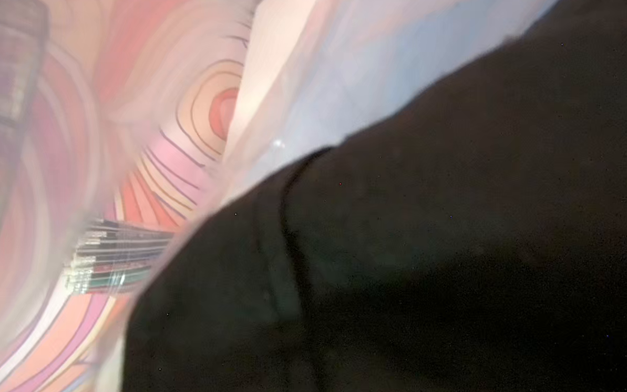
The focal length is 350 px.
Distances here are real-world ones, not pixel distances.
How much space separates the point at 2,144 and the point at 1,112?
1.58 inches

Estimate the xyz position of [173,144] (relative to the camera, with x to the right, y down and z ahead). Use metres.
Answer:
(-0.237, -0.080, 0.563)

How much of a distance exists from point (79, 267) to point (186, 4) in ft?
1.42

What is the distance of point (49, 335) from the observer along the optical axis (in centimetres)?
47.5

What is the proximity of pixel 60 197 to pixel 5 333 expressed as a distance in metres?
0.19

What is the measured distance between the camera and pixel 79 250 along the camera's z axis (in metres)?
0.34

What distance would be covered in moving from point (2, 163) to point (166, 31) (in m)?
0.30

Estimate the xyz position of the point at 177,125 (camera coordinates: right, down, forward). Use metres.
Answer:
(-0.231, -0.110, 0.565)

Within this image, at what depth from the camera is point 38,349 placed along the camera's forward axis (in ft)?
1.53

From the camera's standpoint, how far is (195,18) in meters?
0.57

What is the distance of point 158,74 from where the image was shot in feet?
1.78

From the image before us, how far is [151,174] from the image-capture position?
0.55 metres

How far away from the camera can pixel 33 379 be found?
0.46 m

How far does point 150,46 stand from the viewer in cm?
53.3

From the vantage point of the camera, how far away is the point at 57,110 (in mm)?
462

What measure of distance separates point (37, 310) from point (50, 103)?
27.7 centimetres

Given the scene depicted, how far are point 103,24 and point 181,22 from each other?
0.12 m

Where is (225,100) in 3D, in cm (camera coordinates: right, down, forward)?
(-15.9, -15.8, 60.7)
